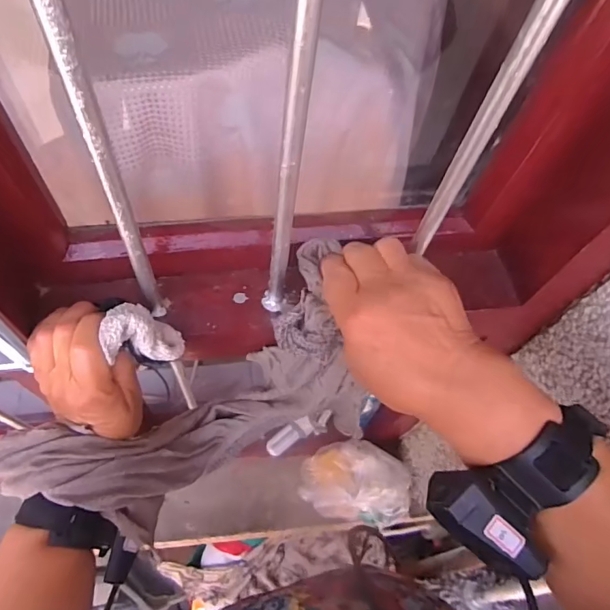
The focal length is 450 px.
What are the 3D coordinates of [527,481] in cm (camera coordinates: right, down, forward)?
(12.6, 10.3, 27.7)

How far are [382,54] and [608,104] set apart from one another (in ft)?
0.828

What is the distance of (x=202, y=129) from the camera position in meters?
0.406

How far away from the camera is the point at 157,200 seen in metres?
0.444

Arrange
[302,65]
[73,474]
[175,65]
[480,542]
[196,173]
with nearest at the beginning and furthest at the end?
[302,65], [480,542], [73,474], [175,65], [196,173]

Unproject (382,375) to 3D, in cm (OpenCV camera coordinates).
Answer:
(4.6, 4.5, 29.1)

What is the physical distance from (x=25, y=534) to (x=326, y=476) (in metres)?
0.531

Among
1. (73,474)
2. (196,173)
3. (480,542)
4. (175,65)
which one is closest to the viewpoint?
(480,542)

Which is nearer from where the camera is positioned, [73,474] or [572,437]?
[572,437]

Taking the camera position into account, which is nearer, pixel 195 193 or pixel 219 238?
pixel 219 238

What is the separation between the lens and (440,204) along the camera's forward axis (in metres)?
0.301

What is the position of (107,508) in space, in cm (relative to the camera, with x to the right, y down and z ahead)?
(-15.0, 15.4, 32.0)

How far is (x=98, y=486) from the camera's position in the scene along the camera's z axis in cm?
31.6

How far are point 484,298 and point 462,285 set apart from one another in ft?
0.070

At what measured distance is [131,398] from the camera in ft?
1.098

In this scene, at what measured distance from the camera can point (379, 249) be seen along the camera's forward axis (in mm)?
327

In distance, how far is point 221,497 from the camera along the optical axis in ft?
2.597

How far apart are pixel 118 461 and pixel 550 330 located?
38.6 centimetres

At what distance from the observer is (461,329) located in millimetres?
300

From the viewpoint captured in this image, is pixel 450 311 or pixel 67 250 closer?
pixel 450 311

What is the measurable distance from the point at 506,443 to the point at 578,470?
3.7cm

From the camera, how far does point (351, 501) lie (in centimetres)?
74.9

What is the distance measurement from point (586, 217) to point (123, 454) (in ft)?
1.203
